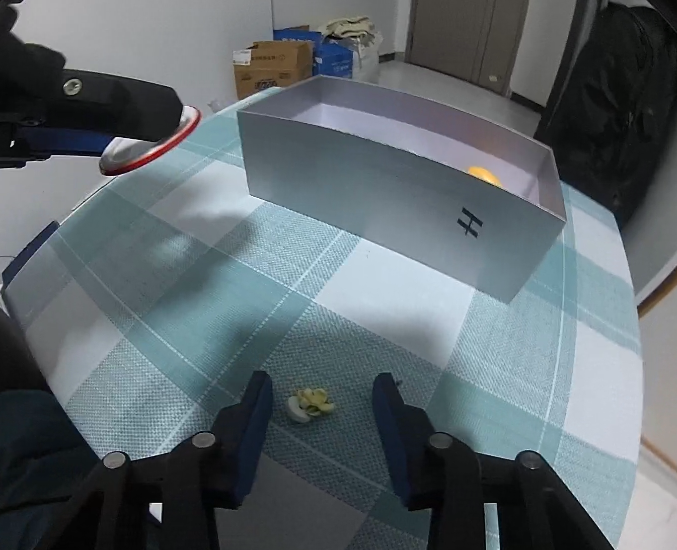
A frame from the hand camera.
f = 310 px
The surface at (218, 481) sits 5.8 centimetres from the camera.
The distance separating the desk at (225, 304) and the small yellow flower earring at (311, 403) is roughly 6.7 centimetres.
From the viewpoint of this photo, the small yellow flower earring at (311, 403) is 11.2 centimetres away.
